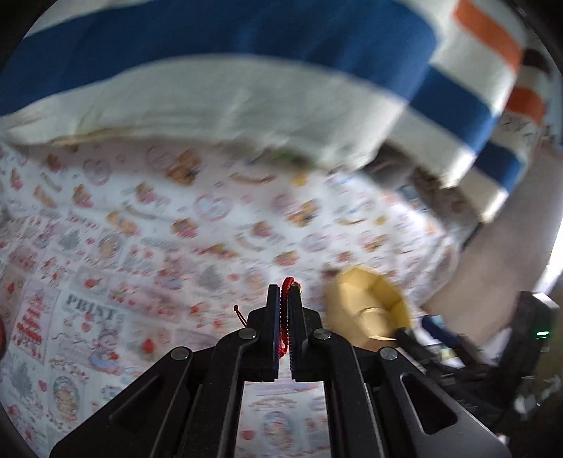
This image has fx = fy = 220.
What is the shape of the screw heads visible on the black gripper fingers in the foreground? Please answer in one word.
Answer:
Round
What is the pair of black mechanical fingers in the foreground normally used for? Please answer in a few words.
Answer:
Grasping and holding objects
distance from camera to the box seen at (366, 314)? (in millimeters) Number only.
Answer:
272
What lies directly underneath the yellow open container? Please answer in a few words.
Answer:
A printed, patterned cloth
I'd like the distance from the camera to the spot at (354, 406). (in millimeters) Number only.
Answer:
43
